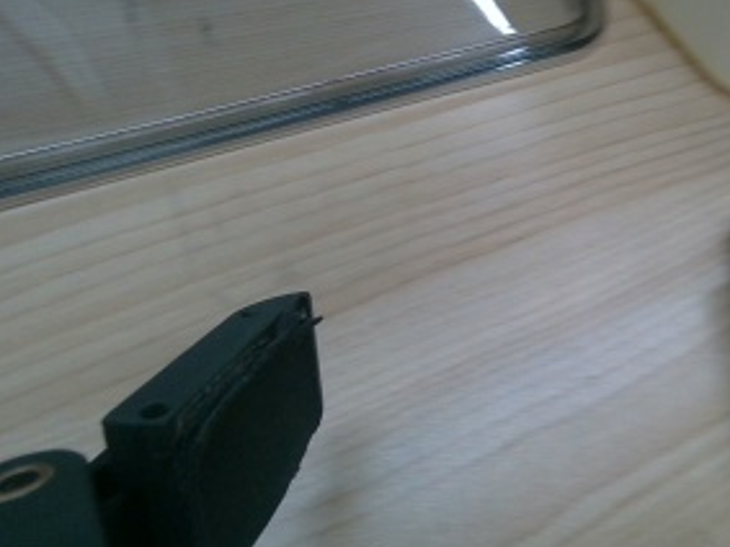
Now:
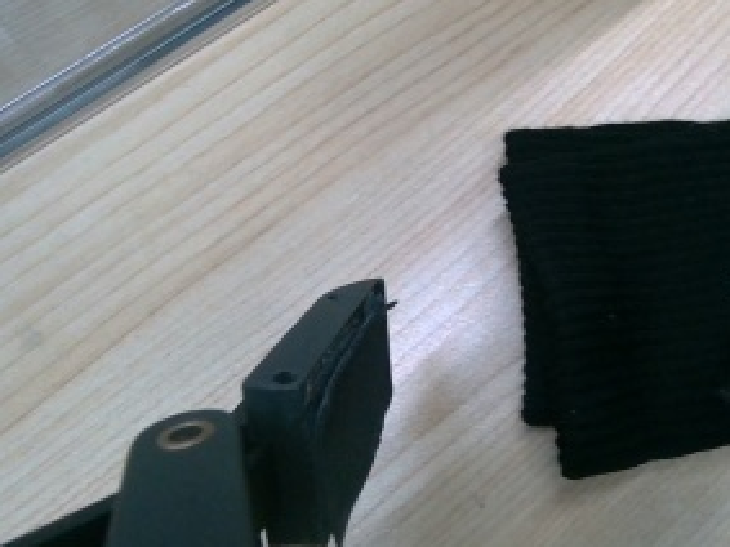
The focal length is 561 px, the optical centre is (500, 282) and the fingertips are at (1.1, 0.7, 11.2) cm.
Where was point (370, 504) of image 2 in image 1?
[590, 516]
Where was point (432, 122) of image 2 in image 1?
[669, 192]
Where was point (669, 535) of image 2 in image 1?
out of view
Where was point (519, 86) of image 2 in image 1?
out of view
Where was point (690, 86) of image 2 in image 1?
out of view
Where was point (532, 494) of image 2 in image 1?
out of view
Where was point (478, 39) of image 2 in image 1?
[709, 141]
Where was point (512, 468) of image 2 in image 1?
out of view
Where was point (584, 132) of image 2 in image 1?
out of view
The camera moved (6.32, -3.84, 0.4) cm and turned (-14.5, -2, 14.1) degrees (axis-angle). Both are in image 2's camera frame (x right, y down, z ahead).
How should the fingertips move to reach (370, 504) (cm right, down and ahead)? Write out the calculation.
Match in image 1: (590, 516)
Lens distortion: small
With the camera's turn undone = (590, 516) rotated by (14.5, 2, -14.1) degrees = (638, 336)
Shift in x = 638 − 370 = 268 px
Pixels from centre = 638 − 500 = 138 px
Depth = (focal length × move right − pixels from centre × move ahead) / shift = (561 × 6.32 − 138 × 0.4) / 268 = (3545.52 − 55.2) / 268 = 3490.32 / 268 = 13.0 cm
Right of the camera = (x − centre x) × depth / focal length = (370 − 500) × 13.0 / 561 = -3.0 cm
Down from the camera = (y − centre y) × depth / focal length = (504 − 282) × 13.0 / 561 = 5.1 cm
Offset = (right, down, depth) − fingertips = (-3.0, 5.1, 13.0) − (1.1, 0.7, 11.2) = (-4.1, 4.4, 1.8) cm
Between the fingers? no
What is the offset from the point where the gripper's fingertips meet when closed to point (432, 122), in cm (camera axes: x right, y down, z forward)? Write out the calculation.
Match in image 1: (669, 192)
Lens distortion: small
With the camera's turn undone = (669, 192) rotated by (14.5, 2, -14.1) degrees = (658, -10)
Shift in x = 658 − 432 = 226 px
Pixels from centre = 658 − 500 = 158 px
Depth = (focal length × move right − pixels from centre × move ahead) / shift = (561 × 6.32 − 158 × 0.4) / 226 = (3545.52 − 63.2) / 226 = 3482.32 / 226 = 15.4 cm
Right of the camera = (x − centre x) × depth / focal length = (432 − 500) × 15.4 / 561 = -1.9 cm
Down from the camera = (y − centre y) × depth / focal length = (122 − 282) × 15.4 / 561 = -4.4 cm
Offset = (right, down, depth) − fingertips = (-1.9, -4.4, 15.4) − (1.1, 0.7, 11.2) = (-3.0, -5.1, 4.2) cm
Between the fingers? no
